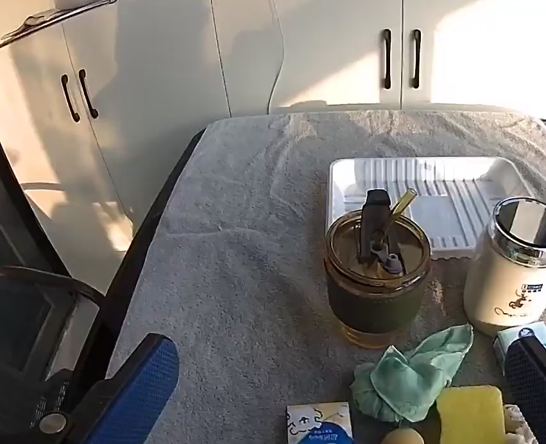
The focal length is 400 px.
[request] Figure out whether the surface at (443, 151) or the surface at (93, 134) is nearer the camera.
[reply] surface at (443, 151)
[request] In the actual world, the surface at (326, 85) is how far from the surface at (185, 21) (millimetres)? Number only.
[reply] 333
[request] Say how far the surface at (508, 42) is from the surface at (187, 213). (in millimetres) Number only.
[reply] 720
[request] Tell me how far into the scene the surface at (326, 85) sits, measured from the camera. (in millimetres) Number only.
[reply] 802
[request] What distance is the surface at (185, 21) from the camera at (millimetres)? Number only.
[reply] 742
